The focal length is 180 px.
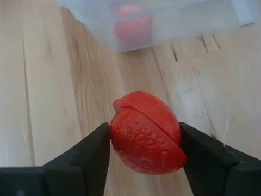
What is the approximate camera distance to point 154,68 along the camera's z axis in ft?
0.504

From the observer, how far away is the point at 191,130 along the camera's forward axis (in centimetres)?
9.2

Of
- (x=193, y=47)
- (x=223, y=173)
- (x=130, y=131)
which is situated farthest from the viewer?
(x=193, y=47)

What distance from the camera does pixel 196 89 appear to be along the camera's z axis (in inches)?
5.74

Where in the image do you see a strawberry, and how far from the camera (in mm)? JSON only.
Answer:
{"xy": [146, 132], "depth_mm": 85}

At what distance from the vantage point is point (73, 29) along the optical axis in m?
0.173

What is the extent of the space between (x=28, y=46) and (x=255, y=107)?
210mm

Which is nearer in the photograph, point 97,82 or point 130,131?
point 130,131

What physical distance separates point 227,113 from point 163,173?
0.264 ft

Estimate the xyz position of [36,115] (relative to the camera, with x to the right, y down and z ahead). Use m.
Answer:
(-0.085, 0.016, 0.156)

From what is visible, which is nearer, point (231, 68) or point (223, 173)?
point (223, 173)

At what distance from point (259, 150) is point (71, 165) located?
0.447ft

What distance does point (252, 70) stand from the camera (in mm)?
144

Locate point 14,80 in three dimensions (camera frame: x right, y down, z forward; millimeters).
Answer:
(-112, -16, 167)

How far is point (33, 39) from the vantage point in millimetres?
175

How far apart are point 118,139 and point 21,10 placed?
0.607 feet

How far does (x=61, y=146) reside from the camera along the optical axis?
147mm

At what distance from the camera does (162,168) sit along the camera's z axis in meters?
0.087
